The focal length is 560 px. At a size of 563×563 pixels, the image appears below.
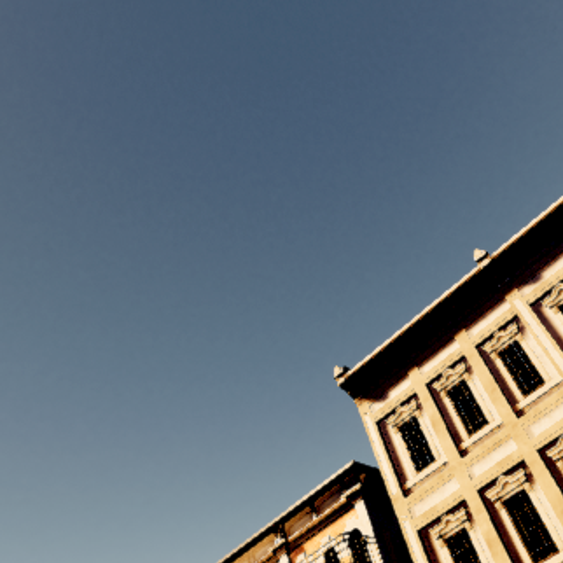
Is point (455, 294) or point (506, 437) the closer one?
point (506, 437)

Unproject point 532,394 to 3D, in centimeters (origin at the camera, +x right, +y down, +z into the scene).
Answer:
(561, 253, 1165)

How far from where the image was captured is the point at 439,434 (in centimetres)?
1285

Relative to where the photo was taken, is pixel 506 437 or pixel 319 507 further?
pixel 319 507

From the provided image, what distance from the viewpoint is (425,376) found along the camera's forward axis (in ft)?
45.5

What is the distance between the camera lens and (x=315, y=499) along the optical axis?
53.1ft

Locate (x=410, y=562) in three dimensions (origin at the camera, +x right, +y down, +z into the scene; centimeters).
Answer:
(364, 783, 1497)

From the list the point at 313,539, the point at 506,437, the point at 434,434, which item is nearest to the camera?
the point at 506,437

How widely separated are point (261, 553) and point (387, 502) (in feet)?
13.8

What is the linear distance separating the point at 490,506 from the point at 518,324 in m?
4.21

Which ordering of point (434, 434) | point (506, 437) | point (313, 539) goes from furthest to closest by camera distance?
point (313, 539), point (434, 434), point (506, 437)

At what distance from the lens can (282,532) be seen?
54.1ft

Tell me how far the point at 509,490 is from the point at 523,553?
4.03 ft

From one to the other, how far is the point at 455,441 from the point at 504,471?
59.4 inches

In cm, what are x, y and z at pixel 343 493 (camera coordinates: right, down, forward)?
(185, 605, 1558)

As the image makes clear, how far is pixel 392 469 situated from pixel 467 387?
276 centimetres

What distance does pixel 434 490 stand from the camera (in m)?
12.4

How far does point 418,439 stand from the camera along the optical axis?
13465 millimetres

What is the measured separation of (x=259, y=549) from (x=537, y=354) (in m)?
10.4

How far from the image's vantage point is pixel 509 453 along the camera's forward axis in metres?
11.4

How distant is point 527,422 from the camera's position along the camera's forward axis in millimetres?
11392

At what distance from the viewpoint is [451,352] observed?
1367cm

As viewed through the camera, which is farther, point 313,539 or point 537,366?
point 313,539
